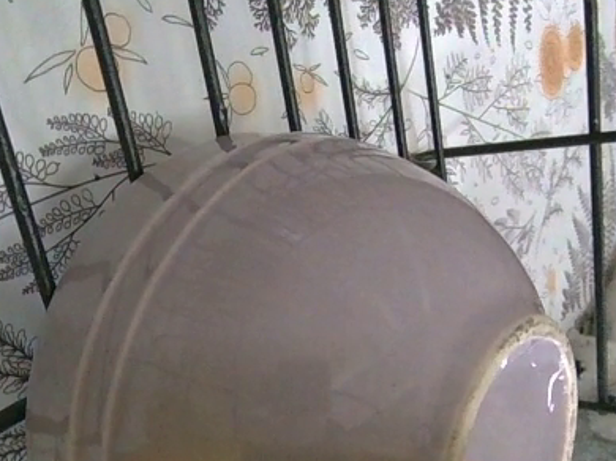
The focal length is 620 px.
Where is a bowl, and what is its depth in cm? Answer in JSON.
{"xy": [294, 330], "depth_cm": 8.7}
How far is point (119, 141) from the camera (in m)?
0.150
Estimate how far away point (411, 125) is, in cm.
24.8
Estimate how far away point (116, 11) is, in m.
0.147
